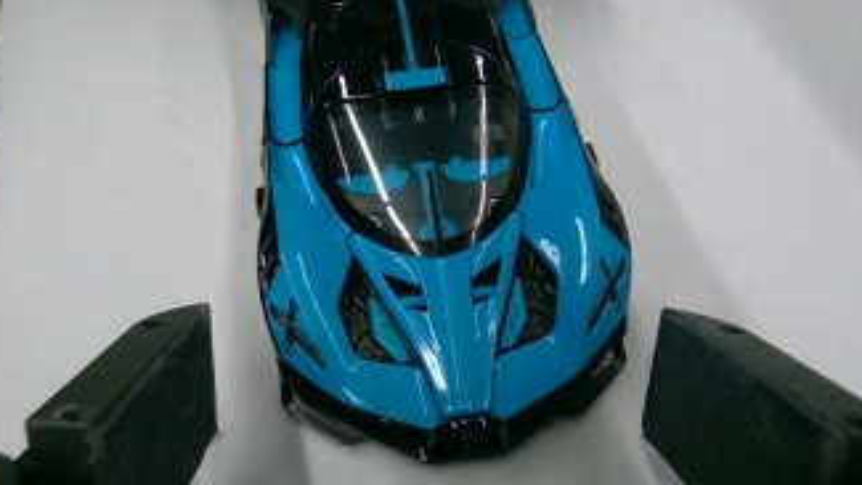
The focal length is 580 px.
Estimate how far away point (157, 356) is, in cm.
7.4
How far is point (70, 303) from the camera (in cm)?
13.4
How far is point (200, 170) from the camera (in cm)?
15.0
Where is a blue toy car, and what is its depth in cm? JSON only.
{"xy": [446, 255], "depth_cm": 10.3}
